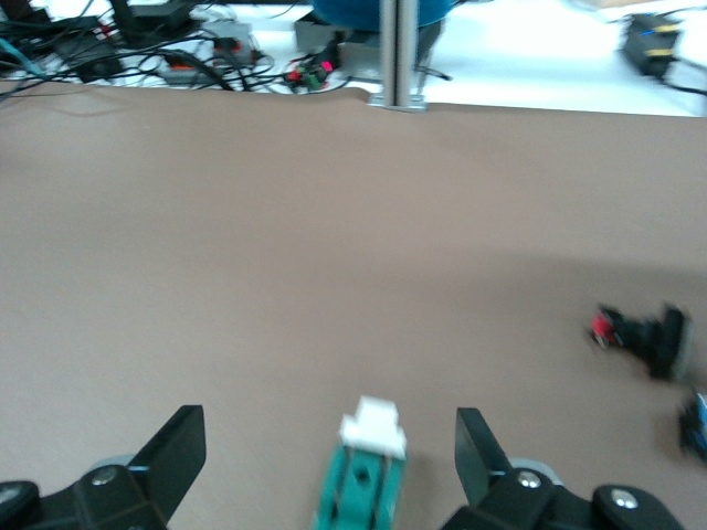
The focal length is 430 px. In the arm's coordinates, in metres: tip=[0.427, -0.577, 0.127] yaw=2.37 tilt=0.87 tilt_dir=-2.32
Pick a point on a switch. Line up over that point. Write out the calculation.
Switch: at (361, 478)
Spot straight below the gripper: (344, 503)
Gap right in the picture: about 0.009 m
Gap up in the picture: about 0.013 m
Picture right, in the arm's axes = (cos(yaw), sin(yaw)) = (cos(2.37), sin(2.37)) = (-0.717, 0.697)
Picture up, in the arm's axes = (-sin(yaw), cos(yaw)) = (-0.697, -0.717)
Move = gap right * picture right + gap up * picture up = 0.009 * (-0.717, 0.697) + 0.013 * (-0.697, -0.717) = (-0.016, -0.003) m
Goal = tip + move = (0.427, -0.577) + (-0.016, -0.003) = (0.411, -0.580) m
Distance to move = sqrt((-0.016)^2 + (-0.003)^2) = 0.016 m
Already lined up (within 0.02 m)? 0.016 < 0.02, so yes
